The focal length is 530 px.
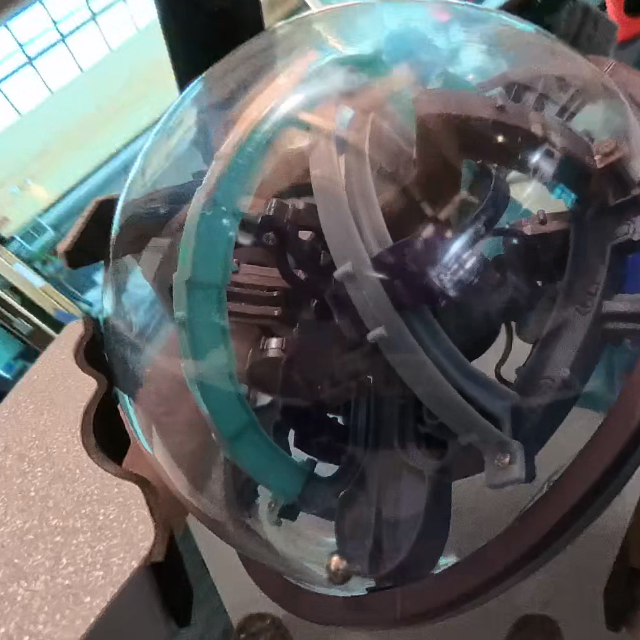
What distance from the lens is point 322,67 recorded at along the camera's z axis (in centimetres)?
11.9

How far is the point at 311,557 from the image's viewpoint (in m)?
0.106

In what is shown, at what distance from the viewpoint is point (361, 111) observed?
0.111m

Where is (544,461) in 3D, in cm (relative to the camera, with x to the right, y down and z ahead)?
(4.1, 2.6, 9.2)

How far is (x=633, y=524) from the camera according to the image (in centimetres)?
6.5

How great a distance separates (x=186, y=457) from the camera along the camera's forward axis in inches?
4.50

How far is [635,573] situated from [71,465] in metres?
0.081

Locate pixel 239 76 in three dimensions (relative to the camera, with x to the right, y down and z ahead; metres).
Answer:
(-0.017, -0.054, 0.125)

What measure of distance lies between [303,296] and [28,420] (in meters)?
0.050

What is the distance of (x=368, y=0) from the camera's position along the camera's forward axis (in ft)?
0.424

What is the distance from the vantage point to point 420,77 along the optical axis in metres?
0.112

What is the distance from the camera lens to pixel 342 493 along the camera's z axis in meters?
0.102

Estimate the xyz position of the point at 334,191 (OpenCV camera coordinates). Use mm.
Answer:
(4, -24, 102)

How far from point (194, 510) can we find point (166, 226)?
0.201 ft

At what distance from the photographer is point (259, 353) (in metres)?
0.107
